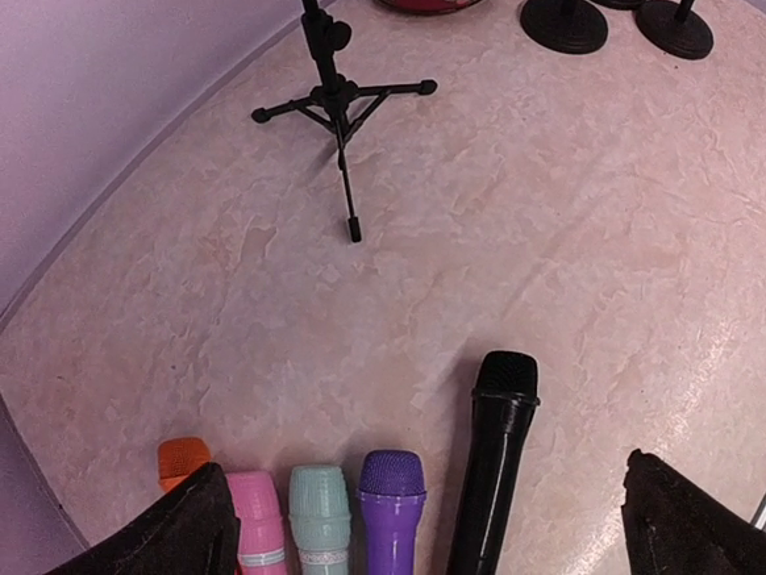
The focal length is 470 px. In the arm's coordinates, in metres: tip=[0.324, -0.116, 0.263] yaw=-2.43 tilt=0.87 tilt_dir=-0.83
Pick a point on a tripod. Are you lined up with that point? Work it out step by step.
Tripod: at (329, 36)
Where the gripper would land if lowered straight down: (442, 464)
Offset right in the picture ≈ -0.067 m
Offset up in the picture ≈ 0.276 m
Picture right, in the arm's axes = (cos(yaw), sin(yaw)) = (cos(-2.43), sin(-2.43)) = (-0.757, -0.653)
Picture up, in the arm's axes = (-sin(yaw), cos(yaw)) = (0.653, -0.757)
Move = offset right · picture right + offset up · picture up = -0.067 · (-0.757, -0.653) + 0.276 · (0.653, -0.757) = (0.231, -0.165) m
Target = tip + move = (0.324, -0.116) + (0.231, -0.165) = (0.555, -0.281) m
Distance to move = √(0.231² + (-0.165)²) = 0.284 m
Lined up (within 0.02 m)? 0.284 ≥ 0.02, so no
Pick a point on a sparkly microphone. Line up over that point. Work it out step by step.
Sparkly microphone: at (390, 492)
Where the gripper would land if lowered straight down: (442, 464)
Offset right in the picture ≈ -0.034 m
Offset up in the picture ≈ -0.018 m
Picture right, in the arm's axes = (cos(yaw), sin(yaw)) = (cos(-2.43), sin(-2.43)) = (-0.757, -0.653)
Picture up, in the arm's axes = (-sin(yaw), cos(yaw)) = (0.653, -0.757)
Move = offset right · picture right + offset up · picture up = -0.034 · (-0.757, -0.653) + (-0.018) · (0.653, -0.757) = (0.014, 0.036) m
Target = tip + move = (0.324, -0.116) + (0.014, 0.036) = (0.338, -0.080) m
Distance to move = √(0.014² + 0.036²) = 0.039 m
Lined up before the move (within 0.02 m)? 0.039 ≥ 0.02, so no
